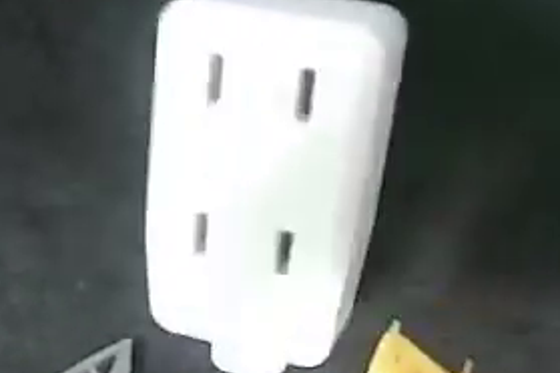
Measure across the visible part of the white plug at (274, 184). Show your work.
Actual size ≈ 3.2 cm
Endpoints: (149, 165), (375, 200)
Size in pixels = sqrt((375 - 149)^2 + (200 - 165)^2) = 229 px
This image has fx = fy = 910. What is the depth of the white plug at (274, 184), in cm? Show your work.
Distance = focal length * actual size / size in pixels = 910 * 3.2 / 229 = 12.7 cm
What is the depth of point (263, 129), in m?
0.12
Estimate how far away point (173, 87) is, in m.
0.12
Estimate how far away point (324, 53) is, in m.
0.12
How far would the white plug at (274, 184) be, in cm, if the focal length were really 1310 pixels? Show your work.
Distance = focal length * actual size / size in pixels = 1310 * 3.2 / 229 = 18.3 cm
